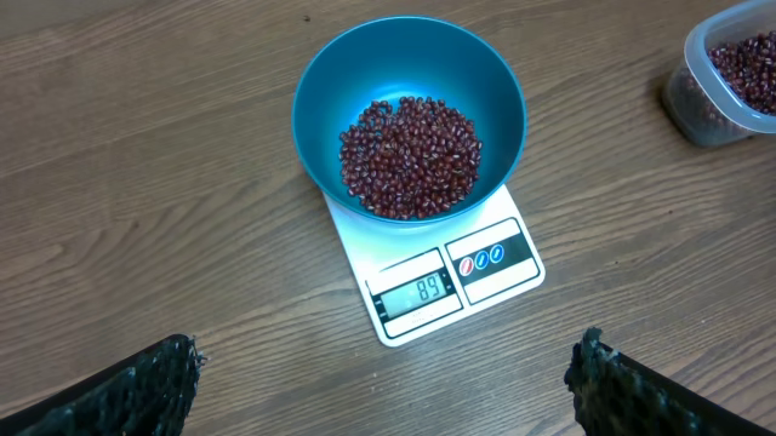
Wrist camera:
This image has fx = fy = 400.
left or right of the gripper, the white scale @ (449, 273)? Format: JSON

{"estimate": "right"}

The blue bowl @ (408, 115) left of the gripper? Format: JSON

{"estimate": false}

